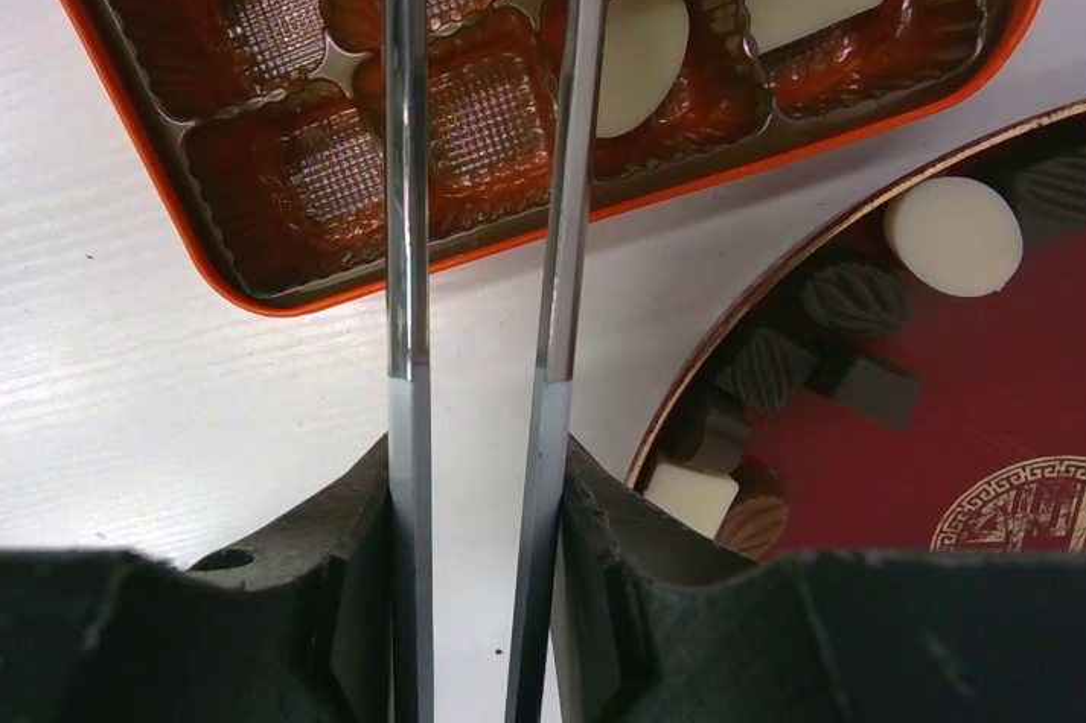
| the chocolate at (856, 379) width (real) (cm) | 1.6 |
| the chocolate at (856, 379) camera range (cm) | 18.5 |
